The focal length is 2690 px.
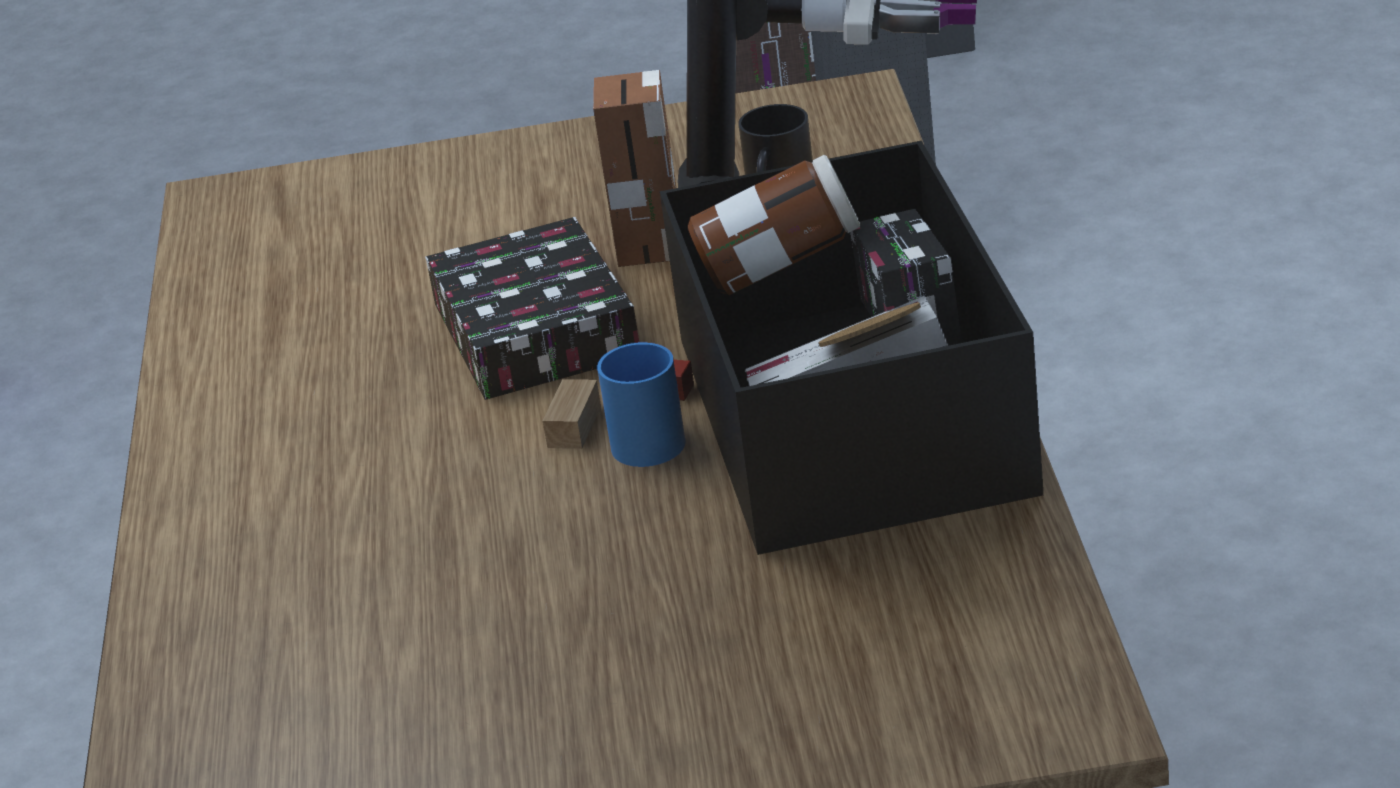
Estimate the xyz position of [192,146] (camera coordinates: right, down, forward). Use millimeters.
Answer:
(-954, -465, 5047)

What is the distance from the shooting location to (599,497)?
245.7 centimetres

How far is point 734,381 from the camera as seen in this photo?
2277mm

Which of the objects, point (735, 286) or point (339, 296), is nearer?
point (735, 286)

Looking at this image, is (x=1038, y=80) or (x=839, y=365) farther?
(x=1038, y=80)

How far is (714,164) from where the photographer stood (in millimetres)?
2672

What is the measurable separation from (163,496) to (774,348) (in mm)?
605

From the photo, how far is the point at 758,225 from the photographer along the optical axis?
2474 mm

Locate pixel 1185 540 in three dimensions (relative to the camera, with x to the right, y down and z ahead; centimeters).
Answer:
(65.8, 19.9, 363.9)

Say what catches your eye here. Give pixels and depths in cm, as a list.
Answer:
- mug [641, 404]: 245.4 cm
- coaster [869, 324]: 234.8 cm

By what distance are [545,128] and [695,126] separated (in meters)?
0.489

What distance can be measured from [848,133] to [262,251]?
66.3 cm

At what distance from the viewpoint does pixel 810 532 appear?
2.350 meters

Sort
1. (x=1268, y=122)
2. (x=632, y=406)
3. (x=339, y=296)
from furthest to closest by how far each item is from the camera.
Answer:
(x=1268, y=122), (x=339, y=296), (x=632, y=406)

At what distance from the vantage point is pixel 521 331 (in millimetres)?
2609

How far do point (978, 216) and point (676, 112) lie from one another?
144.2 centimetres

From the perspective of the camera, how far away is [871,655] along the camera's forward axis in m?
2.215

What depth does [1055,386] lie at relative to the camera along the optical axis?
3.998 metres
